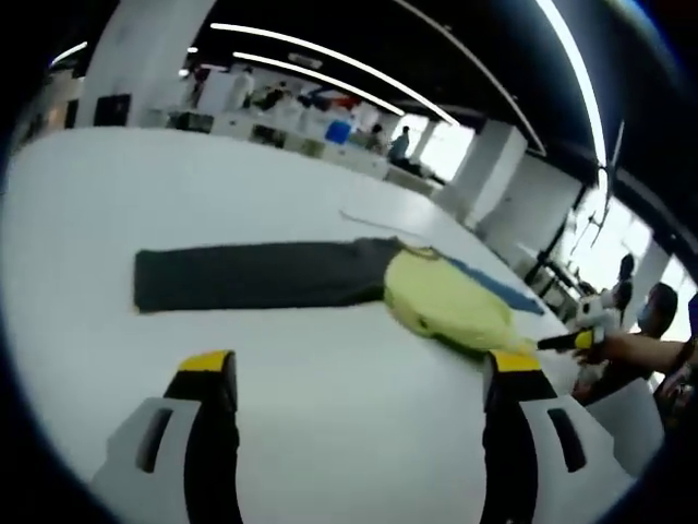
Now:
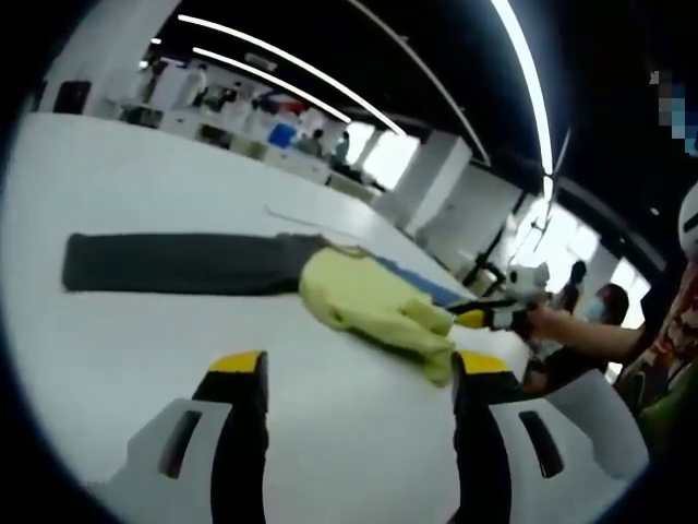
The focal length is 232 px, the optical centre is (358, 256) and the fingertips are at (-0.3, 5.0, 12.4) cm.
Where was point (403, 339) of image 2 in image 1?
[484, 343]
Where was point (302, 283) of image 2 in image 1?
[387, 291]
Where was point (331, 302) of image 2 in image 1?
[416, 310]
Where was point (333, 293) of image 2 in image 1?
[416, 299]
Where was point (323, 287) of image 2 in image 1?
[407, 294]
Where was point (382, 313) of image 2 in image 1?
[463, 318]
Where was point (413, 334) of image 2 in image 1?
[493, 338]
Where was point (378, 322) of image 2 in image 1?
[461, 327]
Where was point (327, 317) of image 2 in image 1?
[414, 324]
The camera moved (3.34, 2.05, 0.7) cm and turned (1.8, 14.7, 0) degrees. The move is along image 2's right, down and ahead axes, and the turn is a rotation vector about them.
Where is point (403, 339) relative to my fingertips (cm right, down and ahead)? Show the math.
In image 1: (484, 343)
Lens distortion: too large to triangulate
Depth by eye: about 26.7 cm
Right of the camera: about 5.5 cm
Down from the camera: about 10.1 cm
From the fingertips = (right, down, depth) - fingertips = (5.5, 10.1, 26.7) - (-0.3, 5.0, 12.4) = (5.8, 5.1, 14.3) cm
Would closing now pinch that exact spot? no
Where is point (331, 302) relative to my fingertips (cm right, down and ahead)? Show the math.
In image 1: (416, 310)
Lens distortion: too large to triangulate
Depth by eye: about 28.7 cm
Right of the camera: about -3.4 cm
Down from the camera: about 5.9 cm
From the fingertips = (right, down, depth) - fingertips = (-3.4, 5.9, 28.7) - (-0.3, 5.0, 12.4) = (-3.1, 0.9, 16.3) cm
Would closing now pinch that exact spot? no
